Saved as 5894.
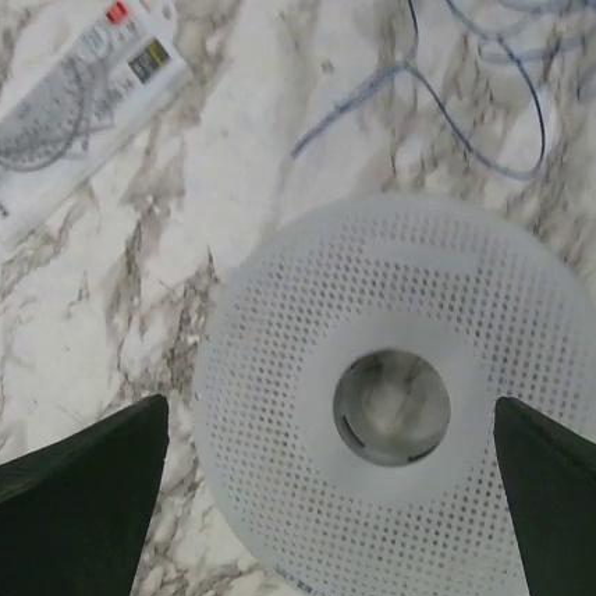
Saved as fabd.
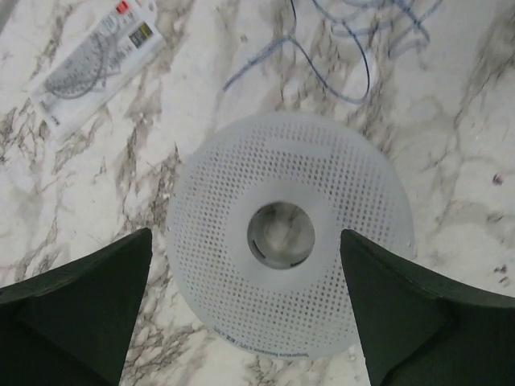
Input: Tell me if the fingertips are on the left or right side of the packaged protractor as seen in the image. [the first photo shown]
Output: right
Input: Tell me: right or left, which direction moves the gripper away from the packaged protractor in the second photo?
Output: right
